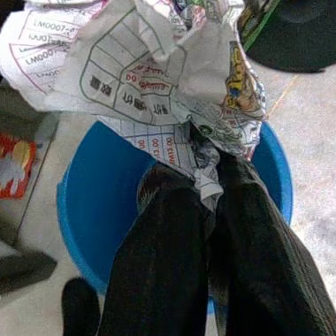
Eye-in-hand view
the surface at column 84, row 99 range from camera = 2.6 in
measured depth of the surface at column 141, row 146 = 3.0 in
farther item, the surface at column 324, row 179 vs the surface at column 133, row 133 = the surface at column 324, row 179
estimated 3D distance, the surface at column 296, row 248 to the surface at column 324, row 179 = 23.8 in
